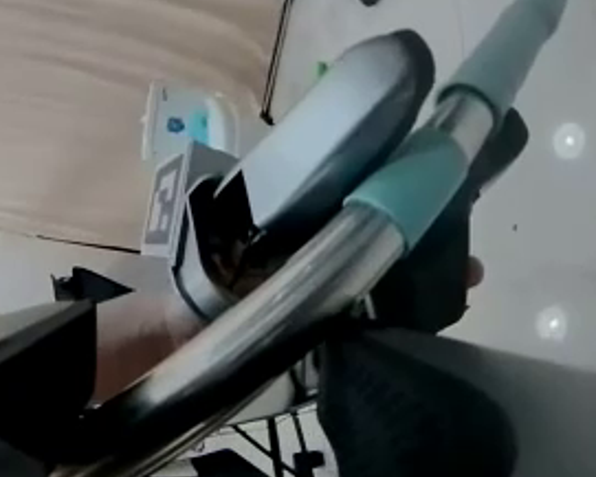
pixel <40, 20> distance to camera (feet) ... 3
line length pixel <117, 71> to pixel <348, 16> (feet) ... 4
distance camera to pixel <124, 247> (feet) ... 6
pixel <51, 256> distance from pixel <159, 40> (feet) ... 5
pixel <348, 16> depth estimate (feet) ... 3
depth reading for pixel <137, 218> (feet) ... 6
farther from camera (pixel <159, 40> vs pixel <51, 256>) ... pixel <51, 256>
